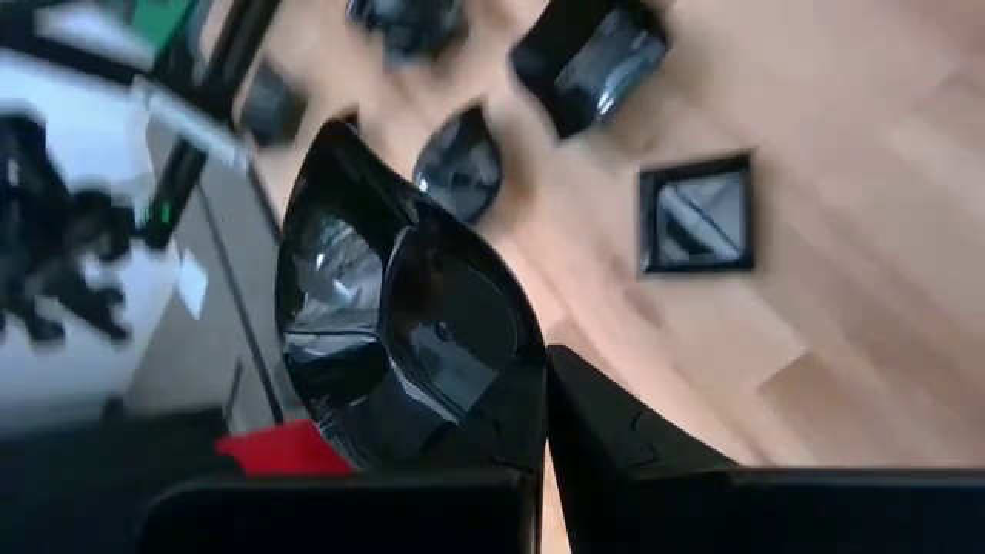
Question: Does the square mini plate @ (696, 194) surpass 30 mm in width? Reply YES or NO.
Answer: YES

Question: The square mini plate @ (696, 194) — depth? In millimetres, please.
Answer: 272

